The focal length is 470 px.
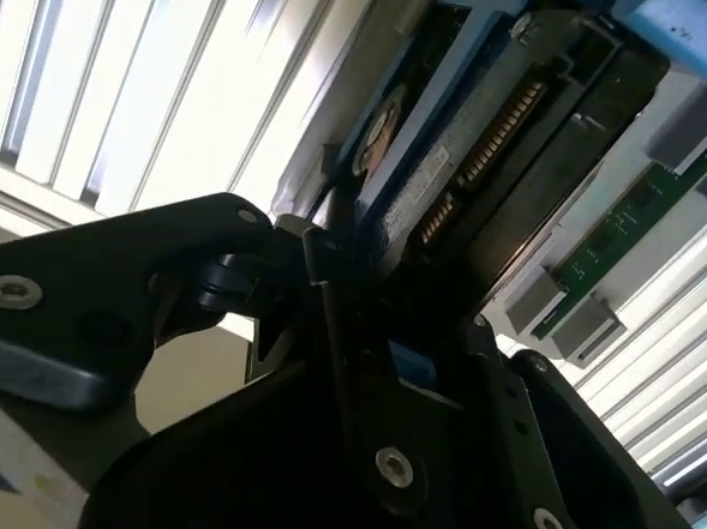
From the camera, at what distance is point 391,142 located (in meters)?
0.15

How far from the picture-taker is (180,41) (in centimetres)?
21.1

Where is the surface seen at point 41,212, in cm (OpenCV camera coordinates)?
(-16.8, -2.8, 25.6)

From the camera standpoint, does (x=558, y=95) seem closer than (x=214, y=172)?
Yes

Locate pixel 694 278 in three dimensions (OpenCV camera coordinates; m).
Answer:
(0.203, 0.009, 0.276)

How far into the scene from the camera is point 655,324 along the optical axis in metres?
0.29

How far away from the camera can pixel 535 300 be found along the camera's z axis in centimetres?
25.7

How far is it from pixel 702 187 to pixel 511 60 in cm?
20.1

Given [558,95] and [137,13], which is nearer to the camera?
[558,95]

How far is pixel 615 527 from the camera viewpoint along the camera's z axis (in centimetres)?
8.1

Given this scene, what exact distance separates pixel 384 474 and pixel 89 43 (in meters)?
0.23

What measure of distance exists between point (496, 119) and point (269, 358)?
0.219ft

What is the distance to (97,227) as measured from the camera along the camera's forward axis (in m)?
0.08

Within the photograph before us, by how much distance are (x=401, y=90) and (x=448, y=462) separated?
0.12m

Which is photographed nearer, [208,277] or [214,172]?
[208,277]

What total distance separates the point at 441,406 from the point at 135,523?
55 mm

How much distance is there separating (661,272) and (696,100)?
10.2 cm

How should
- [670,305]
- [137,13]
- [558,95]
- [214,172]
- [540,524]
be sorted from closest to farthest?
[540,524]
[558,95]
[137,13]
[214,172]
[670,305]

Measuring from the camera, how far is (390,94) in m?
0.17

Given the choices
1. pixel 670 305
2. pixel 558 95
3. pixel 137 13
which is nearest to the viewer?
pixel 558 95

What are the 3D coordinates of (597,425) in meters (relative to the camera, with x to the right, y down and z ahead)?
(0.052, 0.034, 0.100)

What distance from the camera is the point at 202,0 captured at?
0.20 metres

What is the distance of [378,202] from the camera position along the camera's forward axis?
0.13 meters
